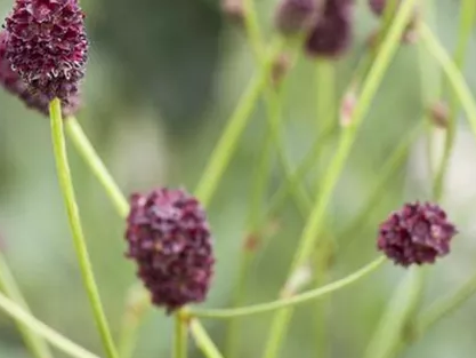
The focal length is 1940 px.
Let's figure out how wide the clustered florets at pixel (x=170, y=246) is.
0.6 in
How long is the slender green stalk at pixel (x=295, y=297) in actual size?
1.4 in
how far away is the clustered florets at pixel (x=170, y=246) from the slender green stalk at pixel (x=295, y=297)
1.4 in
